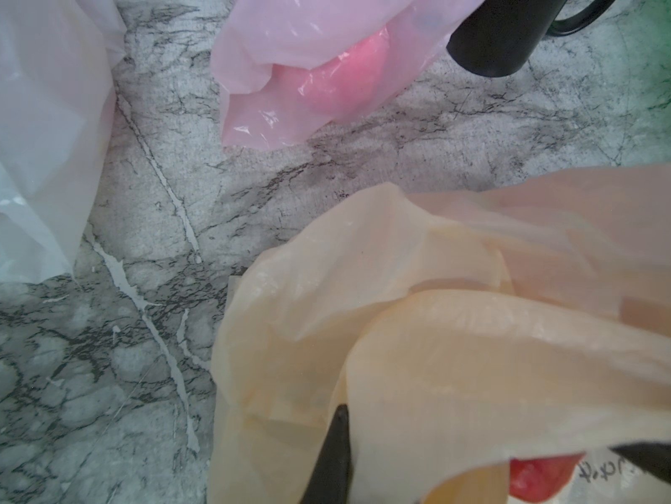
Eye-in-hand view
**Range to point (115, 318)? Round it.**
About 7in from the camera.

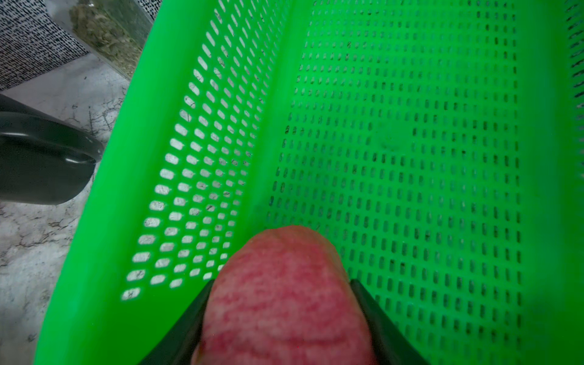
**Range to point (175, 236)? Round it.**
About 4in from the camera.

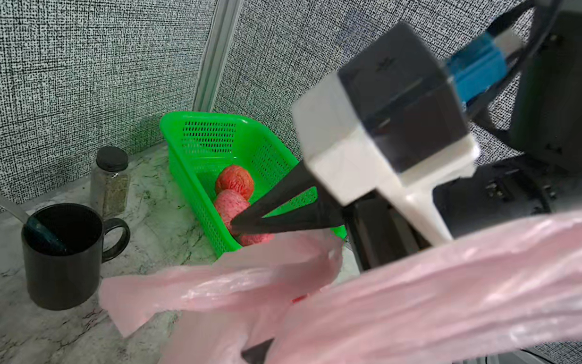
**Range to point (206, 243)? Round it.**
About 21in from the camera.

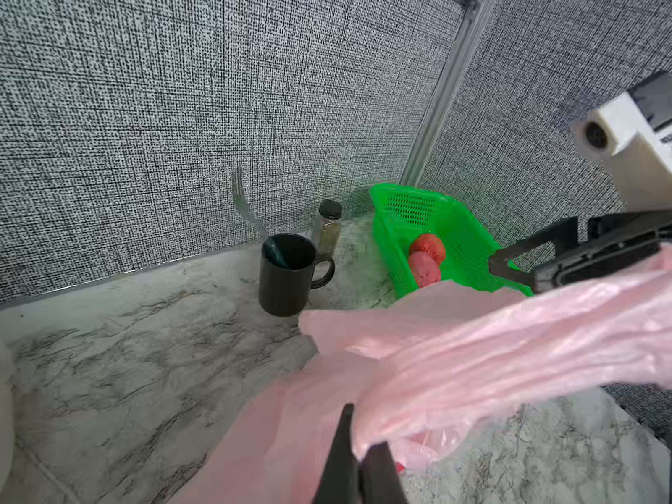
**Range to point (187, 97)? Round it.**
About 16in from the camera.

